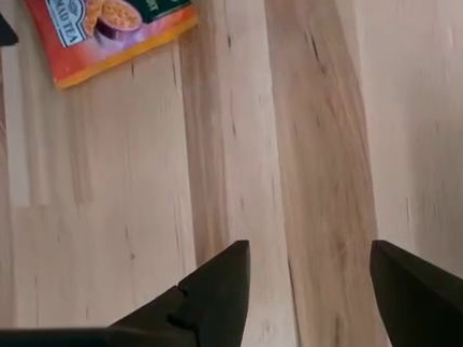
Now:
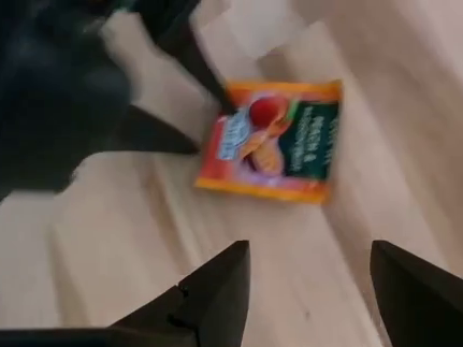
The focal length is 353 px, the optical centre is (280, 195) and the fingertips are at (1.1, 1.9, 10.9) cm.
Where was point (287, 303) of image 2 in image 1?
[113, 239]
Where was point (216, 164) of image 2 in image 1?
[70, 54]
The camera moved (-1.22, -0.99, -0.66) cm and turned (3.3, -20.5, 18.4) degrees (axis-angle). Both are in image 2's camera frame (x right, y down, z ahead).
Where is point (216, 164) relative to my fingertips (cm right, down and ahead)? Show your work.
Same point in image 1: (70, 54)
Lens distortion: small, but the shift is too small to rely on once the turn is undone
Estimated depth ≈ 20.7 cm
Right of the camera = (x − centre x) × depth / focal length = (216 − 280) × 20.7 / 353 = -3.8 cm
Down from the camera = (y − centre y) × depth / focal length = (164 − 195) × 20.7 / 353 = -1.8 cm
From the fingertips = (right, down, depth) − fingertips = (-3.8, -1.8, 20.7) − (1.1, 1.9, 10.9) = (-4.9, -3.7, 9.8) cm
Between the fingers? no
